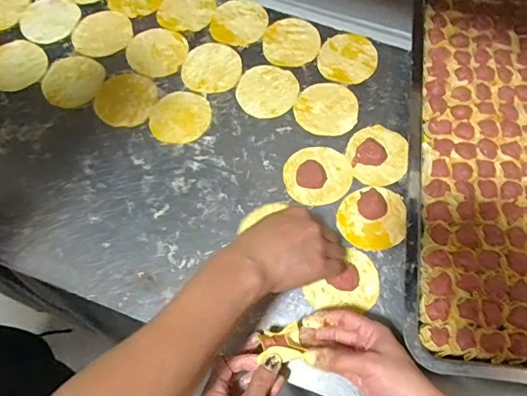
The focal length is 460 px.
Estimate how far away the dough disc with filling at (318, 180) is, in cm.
58.1
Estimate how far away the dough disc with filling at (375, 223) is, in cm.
55.3
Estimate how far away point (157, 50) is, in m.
0.648
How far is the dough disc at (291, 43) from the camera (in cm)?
65.6
